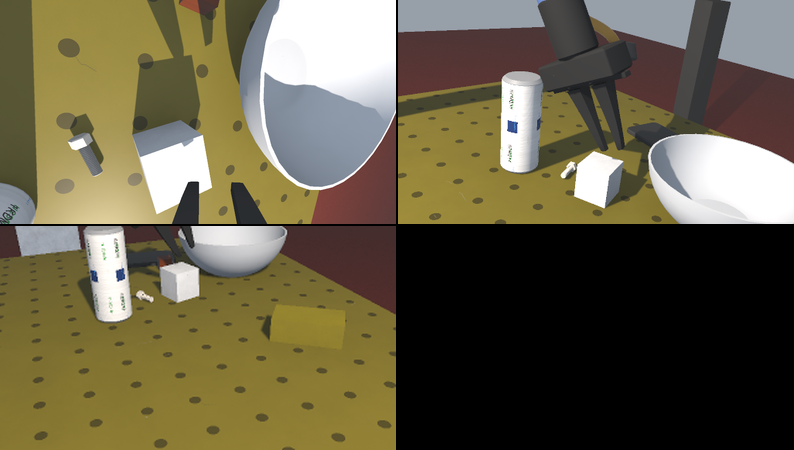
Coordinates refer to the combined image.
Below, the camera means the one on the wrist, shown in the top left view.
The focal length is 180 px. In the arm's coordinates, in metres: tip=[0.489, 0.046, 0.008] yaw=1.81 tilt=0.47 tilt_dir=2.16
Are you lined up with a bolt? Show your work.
Bolt: at (86, 152)
Where the gripper would land: (198, 167)
Error right in the picture ≈ -0.074 m
Error up in the picture ≈ 0.010 m
Picture right, in the arm's axes = (cos(yaw), sin(yaw)) = (cos(1.81), sin(1.81)) = (-0.237, 0.972)
Picture up, in the arm's axes = (-sin(yaw), cos(yaw)) = (-0.972, -0.237)
Move = error right * picture right + error up * picture up = -0.074 * (-0.237, 0.972) + 0.010 * (-0.972, -0.237) = (0.008, -0.074) m
New position = tip + move = (0.489, 0.046) + (0.008, -0.074) = (0.497, -0.028) m
Length of the move = sqrt(0.008^2 + (-0.074)^2) = 0.074 m
Lined up (within 0.02 m)? 0.074 >= 0.02, so no
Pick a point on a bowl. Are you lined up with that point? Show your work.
Bowl: at (320, 85)
Where the gripper would land: (198, 167)
Error right in the picture ≈ 0.183 m
Error up in the picture ≈ 0.055 m
Picture right, in the arm's axes = (cos(yaw), sin(yaw)) = (cos(1.81), sin(1.81)) = (-0.237, 0.972)
Picture up, in the arm's axes = (-sin(yaw), cos(yaw)) = (-0.972, -0.237)
Move = error right * picture right + error up * picture up = 0.183 * (-0.237, 0.972) + 0.055 * (-0.972, -0.237) = (-0.097, 0.165) m
New position = tip + move = (0.489, 0.046) + (-0.097, 0.165) = (0.392, 0.211) m
Length of the move = sqrt((-0.097)^2 + 0.165^2) = 0.191 m
Lined up (within 0.02 m)? 0.191 >= 0.02, so no
